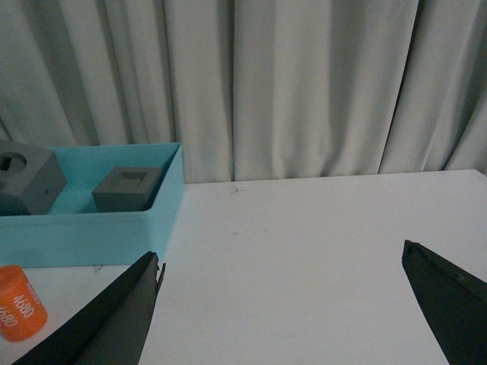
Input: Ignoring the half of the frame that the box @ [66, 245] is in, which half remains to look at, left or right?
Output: Right
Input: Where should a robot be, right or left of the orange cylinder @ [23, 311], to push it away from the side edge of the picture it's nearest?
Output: Left
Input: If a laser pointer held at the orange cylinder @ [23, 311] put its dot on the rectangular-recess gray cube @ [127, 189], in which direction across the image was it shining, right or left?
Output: Right
